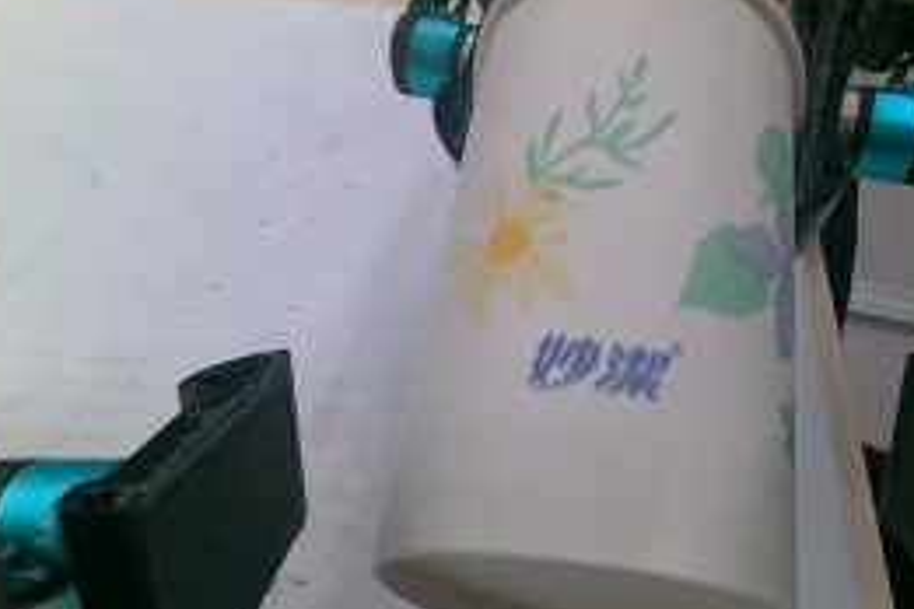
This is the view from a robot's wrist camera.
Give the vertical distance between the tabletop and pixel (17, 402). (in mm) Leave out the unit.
0
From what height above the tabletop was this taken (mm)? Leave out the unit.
189
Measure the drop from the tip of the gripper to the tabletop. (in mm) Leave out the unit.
103
